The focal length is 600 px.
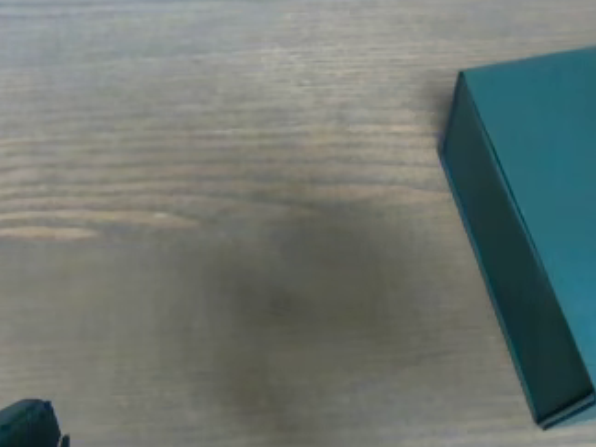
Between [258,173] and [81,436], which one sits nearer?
[81,436]

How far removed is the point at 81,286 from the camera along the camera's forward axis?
0.360 meters

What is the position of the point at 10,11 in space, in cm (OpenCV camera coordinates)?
(-21.7, -16.0, 47.3)

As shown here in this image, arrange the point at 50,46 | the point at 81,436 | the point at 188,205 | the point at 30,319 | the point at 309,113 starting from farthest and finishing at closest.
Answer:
the point at 50,46 → the point at 309,113 → the point at 188,205 → the point at 30,319 → the point at 81,436

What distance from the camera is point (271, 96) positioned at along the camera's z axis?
41.9 centimetres

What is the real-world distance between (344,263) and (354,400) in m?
0.080

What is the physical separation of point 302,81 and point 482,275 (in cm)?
18.5

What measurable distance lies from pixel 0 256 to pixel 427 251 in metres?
0.255

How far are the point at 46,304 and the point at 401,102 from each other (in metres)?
0.257

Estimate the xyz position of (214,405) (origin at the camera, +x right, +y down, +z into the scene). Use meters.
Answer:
(-0.044, 0.097, 0.322)

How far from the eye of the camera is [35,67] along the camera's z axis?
0.444 meters

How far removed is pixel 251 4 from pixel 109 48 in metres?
0.110

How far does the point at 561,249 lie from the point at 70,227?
283 millimetres

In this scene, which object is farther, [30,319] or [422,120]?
[422,120]

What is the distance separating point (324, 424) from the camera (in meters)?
0.313

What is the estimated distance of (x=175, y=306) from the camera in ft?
1.149

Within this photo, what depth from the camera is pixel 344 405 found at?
317 millimetres

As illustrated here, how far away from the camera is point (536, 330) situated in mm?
281

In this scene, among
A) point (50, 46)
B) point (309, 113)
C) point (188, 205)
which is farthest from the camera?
point (50, 46)

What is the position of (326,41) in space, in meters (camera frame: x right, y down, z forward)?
(0.022, -0.134, 0.440)

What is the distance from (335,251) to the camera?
1.180 feet

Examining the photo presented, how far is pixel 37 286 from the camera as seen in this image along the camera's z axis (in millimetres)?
362

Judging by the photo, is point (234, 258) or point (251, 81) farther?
point (251, 81)
